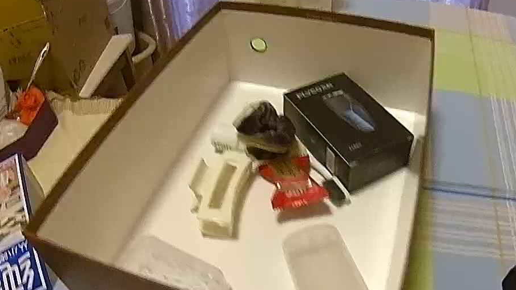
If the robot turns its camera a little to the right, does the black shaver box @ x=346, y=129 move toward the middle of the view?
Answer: yes
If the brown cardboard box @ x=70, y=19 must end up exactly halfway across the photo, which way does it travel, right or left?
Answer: right
